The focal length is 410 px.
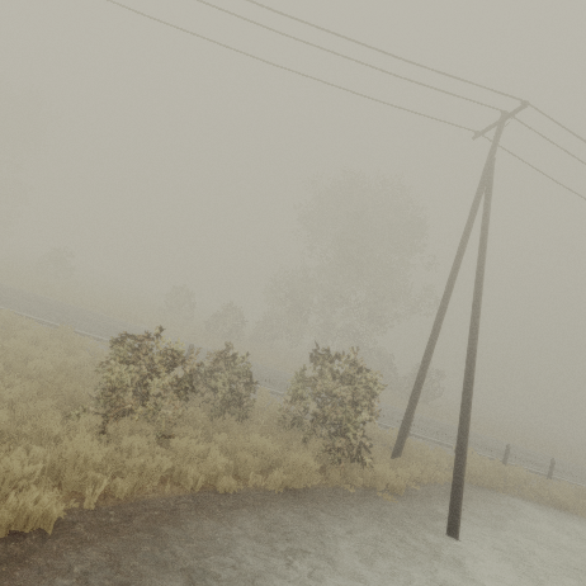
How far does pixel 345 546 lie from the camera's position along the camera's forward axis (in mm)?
7639

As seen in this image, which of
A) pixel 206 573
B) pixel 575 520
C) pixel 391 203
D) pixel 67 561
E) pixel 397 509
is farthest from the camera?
pixel 391 203

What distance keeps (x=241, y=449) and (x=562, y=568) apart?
841cm

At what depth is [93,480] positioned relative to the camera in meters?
6.42

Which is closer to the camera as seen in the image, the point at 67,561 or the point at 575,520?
the point at 67,561

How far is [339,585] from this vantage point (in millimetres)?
6437

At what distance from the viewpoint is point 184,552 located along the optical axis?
5871mm

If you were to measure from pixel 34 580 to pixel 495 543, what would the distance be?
1009 cm

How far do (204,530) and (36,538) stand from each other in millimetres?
2342

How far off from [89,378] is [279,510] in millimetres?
5714

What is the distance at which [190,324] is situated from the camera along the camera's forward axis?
34.8m

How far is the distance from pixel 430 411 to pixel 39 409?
92.6 ft

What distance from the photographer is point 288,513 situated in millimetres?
8066

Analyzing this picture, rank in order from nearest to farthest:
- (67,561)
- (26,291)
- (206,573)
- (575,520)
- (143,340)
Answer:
(67,561) → (206,573) → (143,340) → (575,520) → (26,291)

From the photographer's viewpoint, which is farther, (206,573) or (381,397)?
(381,397)

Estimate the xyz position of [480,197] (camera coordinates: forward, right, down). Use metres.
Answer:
(13.39, 6.30, -3.25)

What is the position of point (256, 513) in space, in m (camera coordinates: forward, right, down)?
(7.62, -0.64, 3.95)

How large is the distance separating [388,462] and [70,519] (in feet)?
31.3

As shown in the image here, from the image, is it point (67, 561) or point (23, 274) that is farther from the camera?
point (23, 274)
